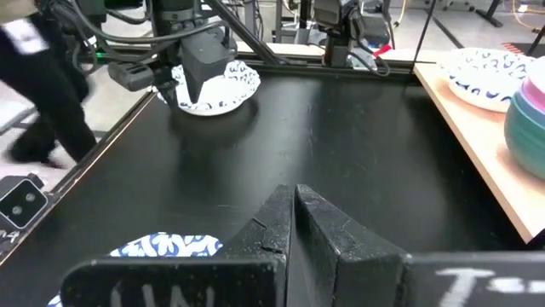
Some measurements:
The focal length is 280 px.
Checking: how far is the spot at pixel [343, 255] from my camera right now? 6.0 centimetres
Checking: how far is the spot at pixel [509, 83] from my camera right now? 45.2 centimetres
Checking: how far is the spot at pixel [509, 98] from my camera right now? 36.2 centimetres
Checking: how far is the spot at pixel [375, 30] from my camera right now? 54.7 centimetres
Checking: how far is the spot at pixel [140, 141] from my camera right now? 42.7 centimetres
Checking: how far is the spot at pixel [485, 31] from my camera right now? 310.5 centimetres
